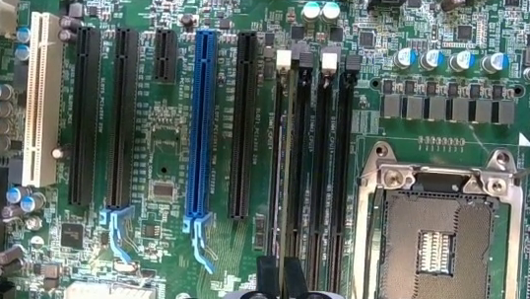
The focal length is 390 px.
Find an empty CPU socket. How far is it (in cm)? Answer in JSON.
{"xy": [435, 247], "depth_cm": 18.5}
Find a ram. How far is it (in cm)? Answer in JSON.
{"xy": [277, 167], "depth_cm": 19.2}
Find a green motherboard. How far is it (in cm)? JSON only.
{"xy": [170, 137], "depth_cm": 19.9}
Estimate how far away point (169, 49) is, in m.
0.19
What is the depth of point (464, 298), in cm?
18.3
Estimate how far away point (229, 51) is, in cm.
19.6
